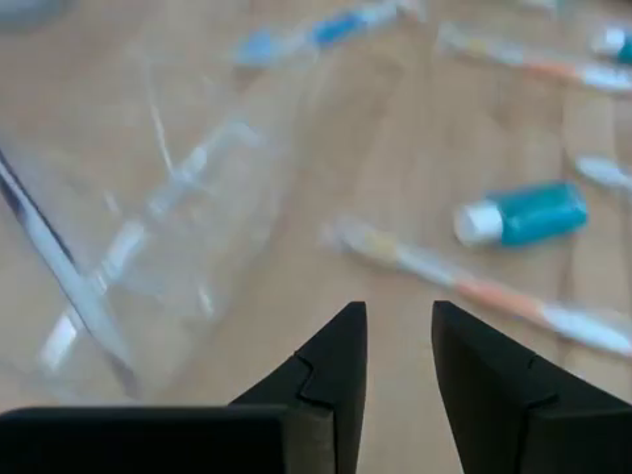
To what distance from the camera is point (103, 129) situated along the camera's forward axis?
0.884 feet

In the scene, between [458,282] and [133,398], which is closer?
[133,398]

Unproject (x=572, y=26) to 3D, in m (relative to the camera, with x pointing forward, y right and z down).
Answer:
(0.424, 0.270, -0.222)

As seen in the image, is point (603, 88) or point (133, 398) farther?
point (603, 88)

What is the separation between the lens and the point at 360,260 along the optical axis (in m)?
0.245

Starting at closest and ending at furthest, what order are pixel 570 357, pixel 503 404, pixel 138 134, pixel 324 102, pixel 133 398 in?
pixel 503 404, pixel 133 398, pixel 570 357, pixel 138 134, pixel 324 102

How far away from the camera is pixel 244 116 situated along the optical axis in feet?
0.954

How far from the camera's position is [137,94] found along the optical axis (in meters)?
0.288

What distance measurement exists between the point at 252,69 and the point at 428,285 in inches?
7.89

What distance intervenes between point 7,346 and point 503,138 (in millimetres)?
328

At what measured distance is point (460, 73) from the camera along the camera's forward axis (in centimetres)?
35.2

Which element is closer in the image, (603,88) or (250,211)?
(250,211)

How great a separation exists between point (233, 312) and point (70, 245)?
3.54 inches

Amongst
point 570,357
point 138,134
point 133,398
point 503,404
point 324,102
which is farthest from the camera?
point 324,102

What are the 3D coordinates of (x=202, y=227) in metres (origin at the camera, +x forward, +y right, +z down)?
(0.244, -0.062, -0.005)

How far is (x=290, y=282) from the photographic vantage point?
0.764ft

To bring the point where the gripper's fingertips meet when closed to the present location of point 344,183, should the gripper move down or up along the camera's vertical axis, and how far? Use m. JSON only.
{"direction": "up", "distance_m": 0.054}

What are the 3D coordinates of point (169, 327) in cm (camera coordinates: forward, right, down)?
(21.3, -7.0, 4.4)

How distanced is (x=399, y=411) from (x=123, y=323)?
0.139 metres

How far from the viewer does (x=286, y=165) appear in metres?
0.274

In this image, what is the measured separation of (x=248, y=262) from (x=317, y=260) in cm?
3.8

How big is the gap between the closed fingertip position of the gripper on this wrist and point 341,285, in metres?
0.128

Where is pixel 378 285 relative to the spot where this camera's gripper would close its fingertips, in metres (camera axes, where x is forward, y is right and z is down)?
(0.130, 0.015, 0.007)

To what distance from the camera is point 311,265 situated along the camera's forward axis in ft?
0.786

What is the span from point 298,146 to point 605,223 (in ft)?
0.735

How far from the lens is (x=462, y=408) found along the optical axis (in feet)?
0.266

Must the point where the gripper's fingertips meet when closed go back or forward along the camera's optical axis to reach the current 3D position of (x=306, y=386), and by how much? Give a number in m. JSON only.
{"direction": "back", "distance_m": 0.043}
